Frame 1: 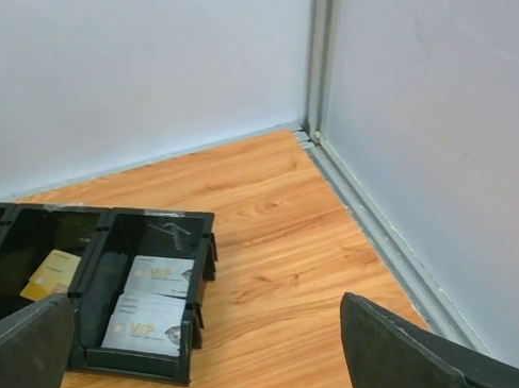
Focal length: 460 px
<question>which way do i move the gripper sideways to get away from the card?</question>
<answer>Right.</answer>
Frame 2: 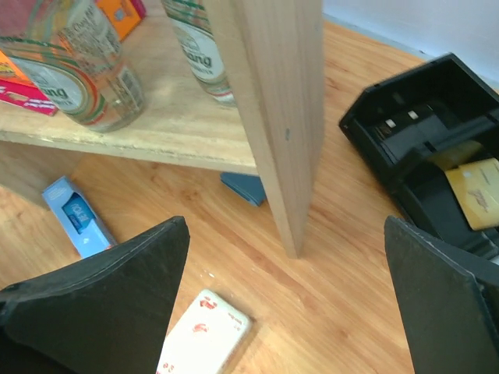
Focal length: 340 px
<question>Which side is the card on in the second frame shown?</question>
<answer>Right.</answer>
